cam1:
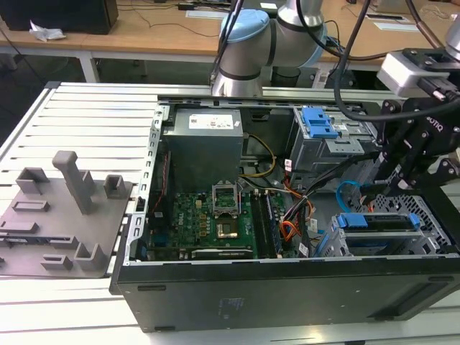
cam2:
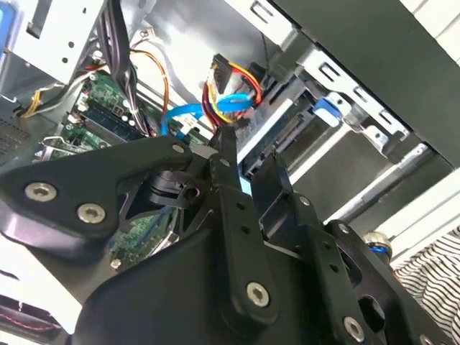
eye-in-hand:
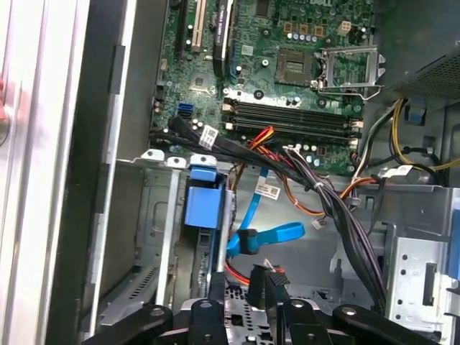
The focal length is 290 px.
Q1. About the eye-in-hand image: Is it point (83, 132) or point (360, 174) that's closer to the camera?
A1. point (83, 132)

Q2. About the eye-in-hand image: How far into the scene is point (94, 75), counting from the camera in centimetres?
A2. 17.5

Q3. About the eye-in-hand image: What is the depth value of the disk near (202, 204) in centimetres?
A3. 19.1

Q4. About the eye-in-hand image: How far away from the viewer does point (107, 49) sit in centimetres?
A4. 17.5

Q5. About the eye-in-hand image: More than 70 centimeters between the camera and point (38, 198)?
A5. no

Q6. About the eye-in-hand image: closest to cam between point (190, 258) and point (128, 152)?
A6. point (190, 258)

